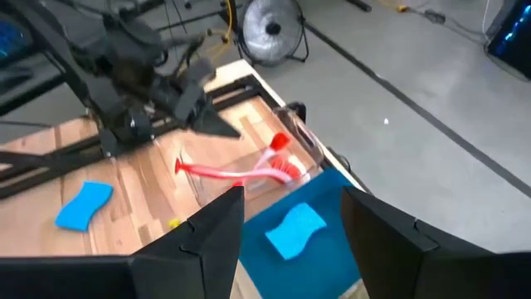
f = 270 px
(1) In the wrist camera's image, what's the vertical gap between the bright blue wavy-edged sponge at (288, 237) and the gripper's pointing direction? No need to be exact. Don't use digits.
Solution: Down: twenty-six centimetres
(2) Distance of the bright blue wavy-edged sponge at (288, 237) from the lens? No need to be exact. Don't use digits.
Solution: Forty-eight centimetres
